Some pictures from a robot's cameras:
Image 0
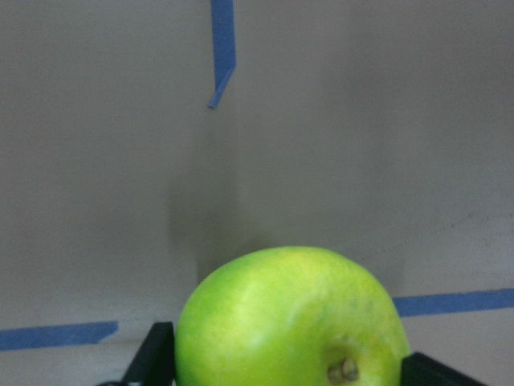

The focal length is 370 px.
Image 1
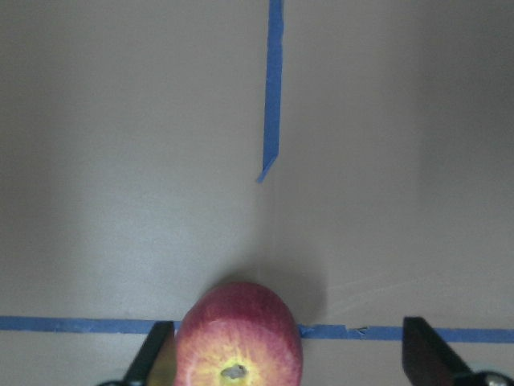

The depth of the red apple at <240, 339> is 7.6 in.
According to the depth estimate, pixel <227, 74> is 9.2 in from the camera.
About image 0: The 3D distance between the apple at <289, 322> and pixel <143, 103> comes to 4.4 in.
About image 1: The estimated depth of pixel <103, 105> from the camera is 9.3 in.
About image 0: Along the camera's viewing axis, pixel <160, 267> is 6.8 in out.
